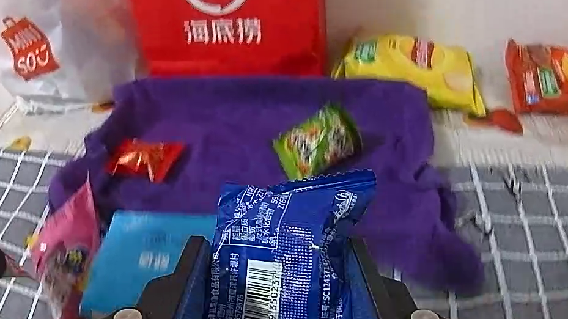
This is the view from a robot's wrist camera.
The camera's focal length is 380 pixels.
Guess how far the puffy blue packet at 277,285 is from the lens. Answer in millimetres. 102 millimetres, roughly.
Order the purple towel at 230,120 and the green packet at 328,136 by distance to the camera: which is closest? The green packet is nearer.
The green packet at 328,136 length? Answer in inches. Roughly 3.1 inches.
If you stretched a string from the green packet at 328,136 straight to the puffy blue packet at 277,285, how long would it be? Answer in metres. I get 0.239 metres.
